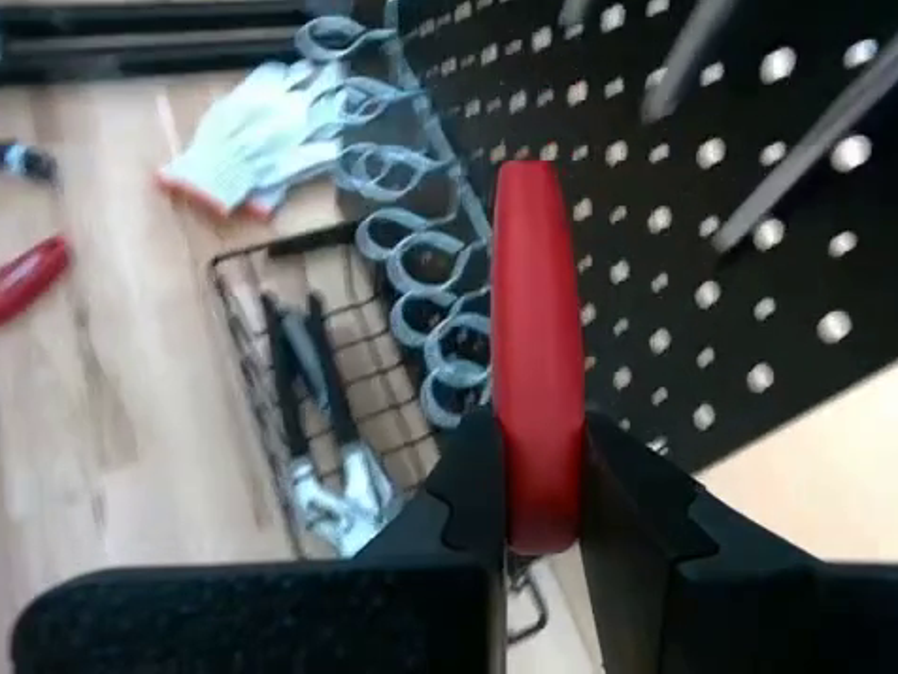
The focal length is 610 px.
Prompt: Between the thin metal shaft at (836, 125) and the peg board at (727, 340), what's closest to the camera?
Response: It looks like the thin metal shaft is nearer.

